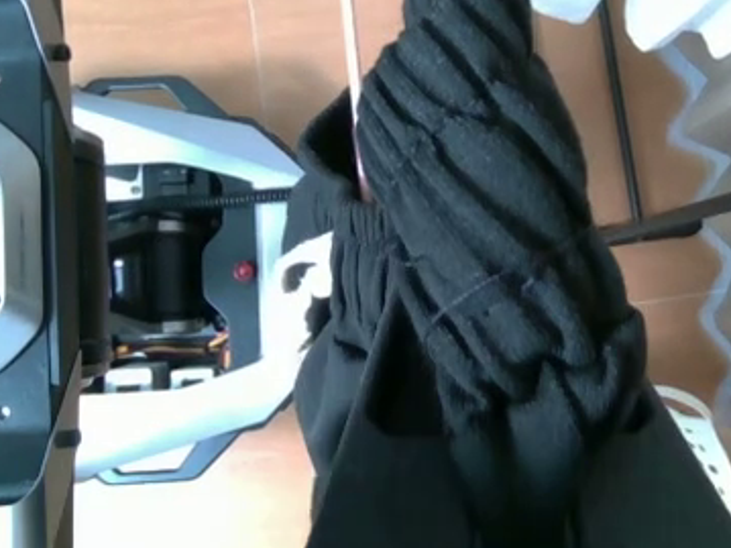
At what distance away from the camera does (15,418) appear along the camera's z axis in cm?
37.5

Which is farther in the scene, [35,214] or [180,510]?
[180,510]

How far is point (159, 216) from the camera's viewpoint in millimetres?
1002

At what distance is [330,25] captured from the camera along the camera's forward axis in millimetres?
1199

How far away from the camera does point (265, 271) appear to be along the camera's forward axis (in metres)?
0.969

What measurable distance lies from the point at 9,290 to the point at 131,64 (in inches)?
37.75

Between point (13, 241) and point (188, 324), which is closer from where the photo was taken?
point (13, 241)

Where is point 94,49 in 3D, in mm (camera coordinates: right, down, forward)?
(-479, -399, 1204)

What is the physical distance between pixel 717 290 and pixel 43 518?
1.182 m

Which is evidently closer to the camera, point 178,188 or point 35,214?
point 35,214

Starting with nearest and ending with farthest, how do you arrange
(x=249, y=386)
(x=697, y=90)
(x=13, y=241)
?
(x=13, y=241) → (x=249, y=386) → (x=697, y=90)

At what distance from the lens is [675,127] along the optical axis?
3.887ft

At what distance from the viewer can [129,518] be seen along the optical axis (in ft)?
4.012

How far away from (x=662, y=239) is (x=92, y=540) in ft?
3.857

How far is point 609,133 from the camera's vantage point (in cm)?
119.6

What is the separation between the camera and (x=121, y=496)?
4.013 feet

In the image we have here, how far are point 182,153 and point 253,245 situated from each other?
0.549ft

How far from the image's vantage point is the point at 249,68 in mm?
1200

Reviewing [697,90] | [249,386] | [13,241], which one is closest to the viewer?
[13,241]

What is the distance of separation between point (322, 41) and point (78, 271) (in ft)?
2.956

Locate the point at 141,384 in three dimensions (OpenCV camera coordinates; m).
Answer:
(-0.324, 0.159, 0.994)

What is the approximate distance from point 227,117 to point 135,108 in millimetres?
129

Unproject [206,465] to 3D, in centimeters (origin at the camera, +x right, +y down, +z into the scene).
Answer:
(-22.5, 27.3, 97.2)
